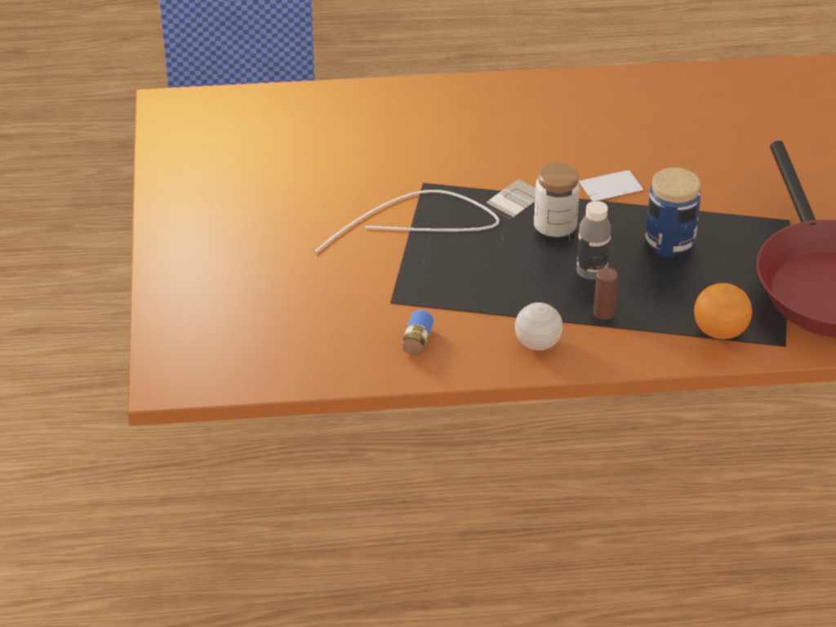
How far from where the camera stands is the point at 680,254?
2.881m

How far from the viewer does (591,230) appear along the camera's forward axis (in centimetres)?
279.7

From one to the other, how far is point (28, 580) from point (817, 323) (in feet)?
5.228

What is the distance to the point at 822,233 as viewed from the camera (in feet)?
9.476

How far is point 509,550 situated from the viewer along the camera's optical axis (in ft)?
11.842

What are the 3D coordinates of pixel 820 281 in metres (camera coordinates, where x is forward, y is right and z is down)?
(2.843, 0.591, -0.047)

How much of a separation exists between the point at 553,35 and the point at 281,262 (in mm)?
2214

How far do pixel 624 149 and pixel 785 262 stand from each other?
0.363 m

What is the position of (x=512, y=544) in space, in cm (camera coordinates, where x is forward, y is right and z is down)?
(362.2, 17.6, 43.1)

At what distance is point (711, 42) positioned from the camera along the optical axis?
4.912 meters

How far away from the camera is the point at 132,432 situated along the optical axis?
3.845m

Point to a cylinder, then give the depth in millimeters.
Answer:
[605,293], 2750 millimeters

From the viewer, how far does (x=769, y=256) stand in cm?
284.8

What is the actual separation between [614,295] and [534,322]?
14.0cm

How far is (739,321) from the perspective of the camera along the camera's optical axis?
270.9cm

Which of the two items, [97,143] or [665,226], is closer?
[665,226]

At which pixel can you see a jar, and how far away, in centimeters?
(673, 212), 282.7 centimeters

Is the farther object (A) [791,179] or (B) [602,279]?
(A) [791,179]

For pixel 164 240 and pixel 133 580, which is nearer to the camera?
pixel 164 240
